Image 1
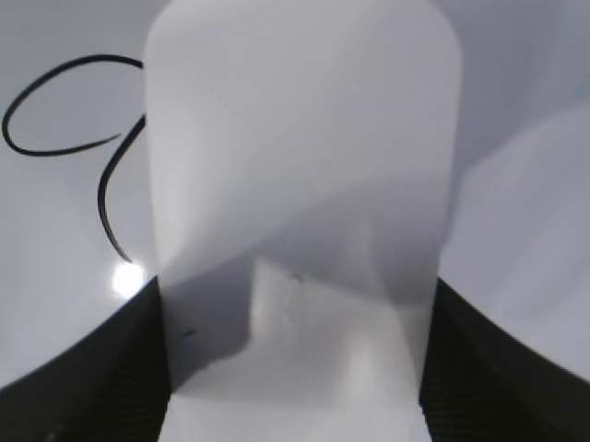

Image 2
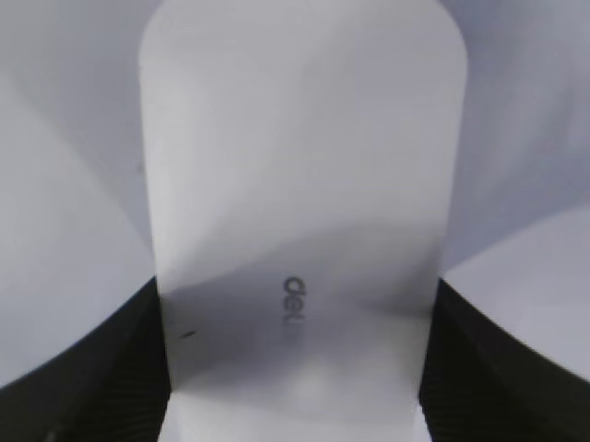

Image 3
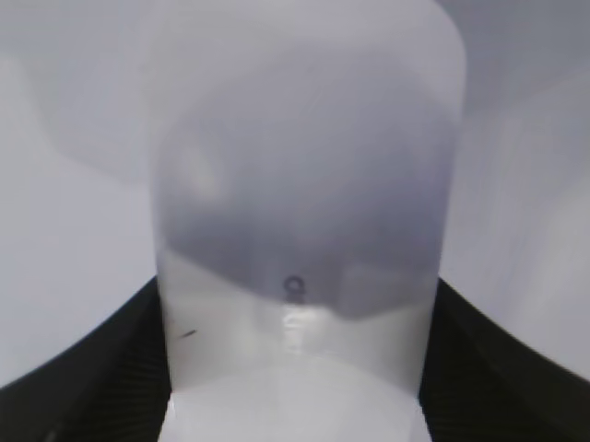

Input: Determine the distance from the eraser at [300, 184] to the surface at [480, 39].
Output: Roughly 17.5 centimeters.
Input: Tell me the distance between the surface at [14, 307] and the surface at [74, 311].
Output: They're about 2.7 centimeters apart.
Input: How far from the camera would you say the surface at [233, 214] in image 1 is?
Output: 9.6 centimeters or so.
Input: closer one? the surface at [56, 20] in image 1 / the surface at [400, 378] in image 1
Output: The surface at [400, 378] in image 1 is the nearer one.
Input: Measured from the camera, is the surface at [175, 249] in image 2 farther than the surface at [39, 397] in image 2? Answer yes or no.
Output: Yes
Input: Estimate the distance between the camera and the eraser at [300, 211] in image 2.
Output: Looks like 9.4 centimeters.
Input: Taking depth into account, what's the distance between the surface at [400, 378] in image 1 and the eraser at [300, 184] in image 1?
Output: About 5.3 centimeters apart.
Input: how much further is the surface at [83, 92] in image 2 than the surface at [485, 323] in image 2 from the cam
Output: I'd say 3.3 centimeters.
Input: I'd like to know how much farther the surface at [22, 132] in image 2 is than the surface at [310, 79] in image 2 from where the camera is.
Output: The surface at [22, 132] in image 2 sits 4.1 centimeters further back.
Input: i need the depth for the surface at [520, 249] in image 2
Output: About 14.2 centimeters.
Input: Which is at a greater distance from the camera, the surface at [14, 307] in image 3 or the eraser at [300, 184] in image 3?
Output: The surface at [14, 307] in image 3 is deeper.
